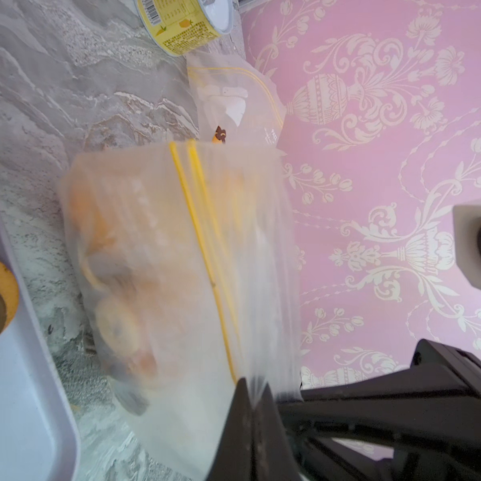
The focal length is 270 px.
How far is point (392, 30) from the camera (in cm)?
43.5
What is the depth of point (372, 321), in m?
0.548
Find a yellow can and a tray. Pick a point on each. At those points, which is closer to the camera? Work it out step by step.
Yellow can: at (182, 24), depth ≈ 24.3 cm
Tray: at (9, 436), depth ≈ 14.0 cm
Compare the depths: 14.0 < 24.3
Answer: tray
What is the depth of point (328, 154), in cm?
51.2
